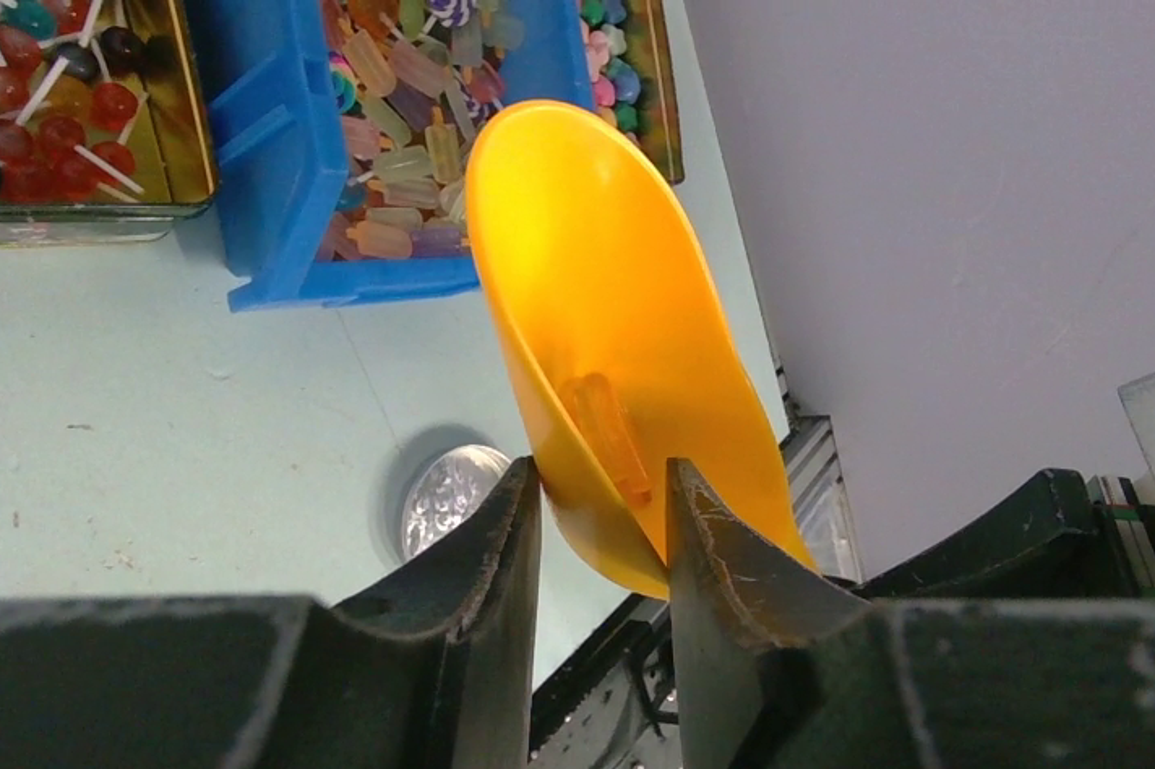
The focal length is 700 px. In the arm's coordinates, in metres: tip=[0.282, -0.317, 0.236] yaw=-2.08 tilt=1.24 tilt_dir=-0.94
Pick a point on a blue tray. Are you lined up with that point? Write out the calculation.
Blue tray: at (258, 36)
Going straight down, the gripper lands at: (196, 487)
Offset right in the image ≈ -0.024 m, after correcting for the viewing angle (in raw pixels, the point is right of the landing spot)
Offset up in the image ≈ 0.157 m
Image right, in the arm's axes = (cos(yaw), sin(yaw)) = (cos(-2.08), sin(-2.08)) = (-0.487, -0.873)
Image up, in the arm's axes = (-sin(yaw), cos(yaw)) = (0.873, -0.487)
Move = offset right * image right + offset up * image up = -0.024 * (-0.487, -0.873) + 0.157 * (0.873, -0.487) = (0.149, -0.056) m
New position = tip + move = (0.282, -0.317) + (0.149, -0.056) = (0.431, -0.373) m
Distance to move = sqrt(0.149^2 + (-0.056)^2) = 0.159 m
Lined up (within 0.02 m)? 0.159 >= 0.02, so no
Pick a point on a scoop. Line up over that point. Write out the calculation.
Scoop: at (631, 385)
Going straight down, the gripper lands at: (196, 487)
Offset right in the image ≈ 0.016 m
Offset up in the image ≈ 0.022 m
Image right, in the arm's axes = (cos(yaw), sin(yaw)) = (cos(-2.08), sin(-2.08)) = (-0.487, -0.873)
Image up, in the arm's axes = (-sin(yaw), cos(yaw)) = (0.873, -0.487)
Move = offset right * image right + offset up * image up = 0.016 * (-0.487, -0.873) + 0.022 * (0.873, -0.487) = (0.011, -0.025) m
New position = tip + move = (0.282, -0.317) + (0.011, -0.025) = (0.293, -0.342) m
Distance to move = sqrt(0.011^2 + (-0.025)^2) = 0.027 m
Lined up already (within 0.02 m)? 0.027 >= 0.02, so no
